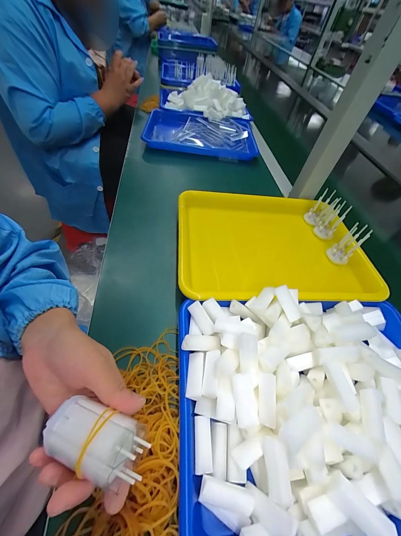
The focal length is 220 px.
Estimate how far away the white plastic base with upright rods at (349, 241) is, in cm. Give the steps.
Edges: (329, 259), (367, 225)
True size ≈ 9.2 cm
Size in the image = √((367 - 329)² + (259 - 225)²) = 51 px
Distance = focal length · true size / size in the image = 220 · 9.2 / 51 = 39.7 cm
